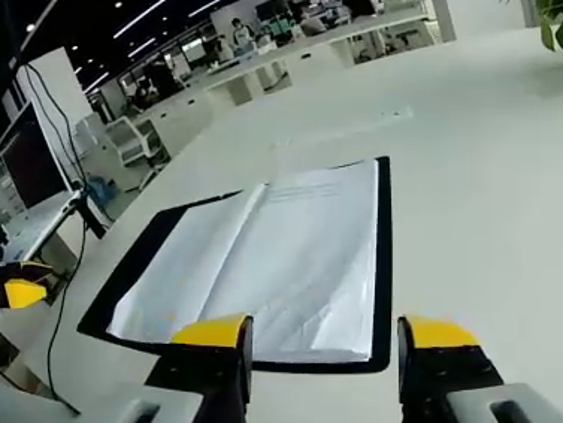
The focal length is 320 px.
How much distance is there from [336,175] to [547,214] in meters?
0.289

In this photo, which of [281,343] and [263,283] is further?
[263,283]

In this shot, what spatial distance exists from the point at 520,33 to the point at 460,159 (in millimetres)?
834

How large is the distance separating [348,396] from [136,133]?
3.329 meters

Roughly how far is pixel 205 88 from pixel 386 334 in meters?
2.798

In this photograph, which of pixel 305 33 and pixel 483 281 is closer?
pixel 483 281

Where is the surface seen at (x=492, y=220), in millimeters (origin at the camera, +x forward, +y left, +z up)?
(263, -207, -13)

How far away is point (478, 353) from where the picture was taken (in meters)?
0.071

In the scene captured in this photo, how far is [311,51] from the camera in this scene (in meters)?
2.229

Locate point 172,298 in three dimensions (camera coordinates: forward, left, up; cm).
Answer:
(38.0, 14.1, -11.3)

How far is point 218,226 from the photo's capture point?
48.1 centimetres

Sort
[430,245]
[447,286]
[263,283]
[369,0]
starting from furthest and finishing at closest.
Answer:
[369,0] > [263,283] > [430,245] > [447,286]

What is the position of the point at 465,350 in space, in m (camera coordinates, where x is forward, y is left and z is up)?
(0.075, -0.052, -0.042)

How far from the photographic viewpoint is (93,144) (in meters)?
3.338

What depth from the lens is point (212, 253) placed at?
1.379 feet

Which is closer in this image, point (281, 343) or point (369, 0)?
point (281, 343)

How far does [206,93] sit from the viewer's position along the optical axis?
2.616 meters

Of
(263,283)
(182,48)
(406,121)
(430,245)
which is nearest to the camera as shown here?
(430,245)

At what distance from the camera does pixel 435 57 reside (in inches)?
30.42

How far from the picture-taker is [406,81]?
684 millimetres

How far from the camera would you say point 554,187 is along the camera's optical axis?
0.799ft

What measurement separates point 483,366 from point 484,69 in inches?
29.29

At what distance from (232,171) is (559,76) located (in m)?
0.723
